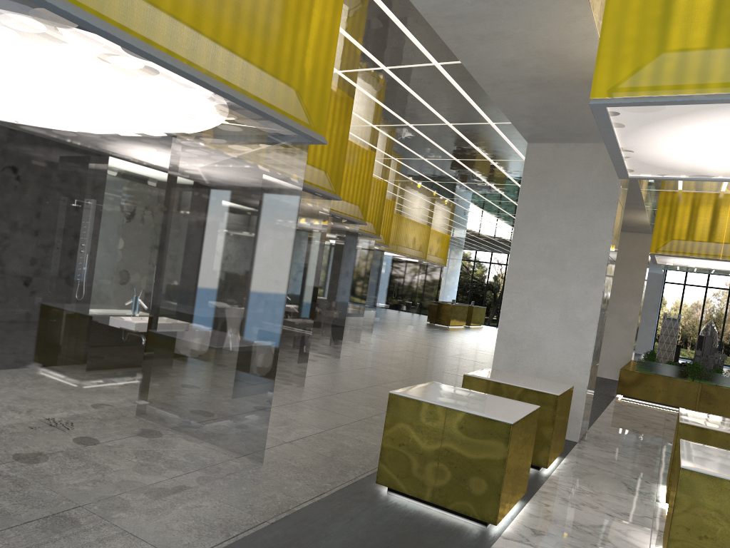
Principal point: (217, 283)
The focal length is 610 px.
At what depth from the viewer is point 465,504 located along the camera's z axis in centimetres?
627

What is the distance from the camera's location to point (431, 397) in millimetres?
6823

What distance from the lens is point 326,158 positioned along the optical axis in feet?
38.3

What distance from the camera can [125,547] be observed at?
4794 mm

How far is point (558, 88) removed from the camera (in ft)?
27.9

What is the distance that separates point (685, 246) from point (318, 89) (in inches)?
587

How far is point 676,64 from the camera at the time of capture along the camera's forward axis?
4.90 metres

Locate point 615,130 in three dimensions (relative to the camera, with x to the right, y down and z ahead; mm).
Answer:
(3931, -1500, 5995)

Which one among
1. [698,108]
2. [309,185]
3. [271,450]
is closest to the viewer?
[698,108]

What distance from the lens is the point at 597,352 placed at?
11435mm

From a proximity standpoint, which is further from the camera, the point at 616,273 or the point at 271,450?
the point at 616,273

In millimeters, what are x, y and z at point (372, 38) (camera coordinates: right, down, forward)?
(2313, -3626, 9010)

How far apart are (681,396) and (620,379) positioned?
55.5 inches

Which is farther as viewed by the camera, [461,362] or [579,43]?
[461,362]

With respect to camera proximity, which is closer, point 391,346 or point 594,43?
point 594,43

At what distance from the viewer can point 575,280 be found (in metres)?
11.0

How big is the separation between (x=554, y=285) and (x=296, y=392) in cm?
516

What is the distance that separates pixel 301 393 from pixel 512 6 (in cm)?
752

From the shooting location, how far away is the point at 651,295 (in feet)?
131

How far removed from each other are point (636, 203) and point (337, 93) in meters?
10.1

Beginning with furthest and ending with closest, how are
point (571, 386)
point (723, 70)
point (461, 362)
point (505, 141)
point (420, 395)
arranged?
point (461, 362), point (505, 141), point (571, 386), point (420, 395), point (723, 70)

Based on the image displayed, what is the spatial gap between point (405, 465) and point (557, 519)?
1857 millimetres

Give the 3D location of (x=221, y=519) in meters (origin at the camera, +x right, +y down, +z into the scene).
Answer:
(0.03, 2.15, 5.56)
